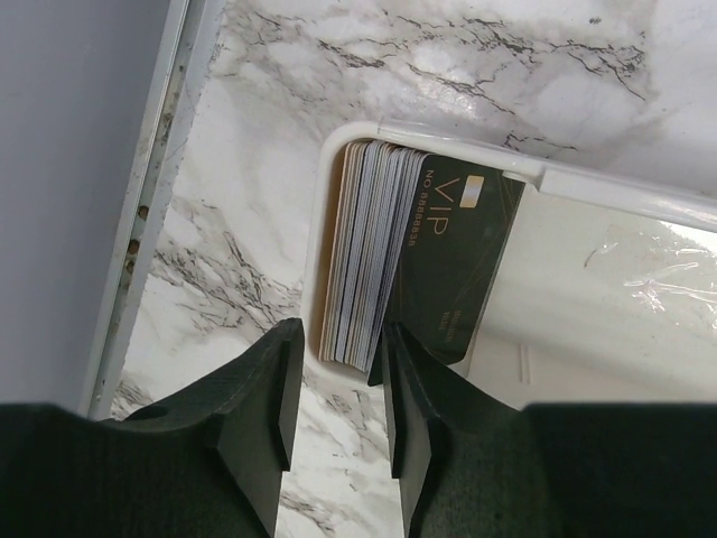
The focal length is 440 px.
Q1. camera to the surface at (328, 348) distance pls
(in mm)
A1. 164 mm

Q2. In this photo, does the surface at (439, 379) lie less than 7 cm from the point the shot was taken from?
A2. no

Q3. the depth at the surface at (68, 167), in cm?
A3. 24.1 cm

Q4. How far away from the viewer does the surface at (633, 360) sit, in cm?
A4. 19.1 cm

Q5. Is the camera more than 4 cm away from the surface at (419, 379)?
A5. yes

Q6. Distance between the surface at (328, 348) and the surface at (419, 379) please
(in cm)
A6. 7.7 cm

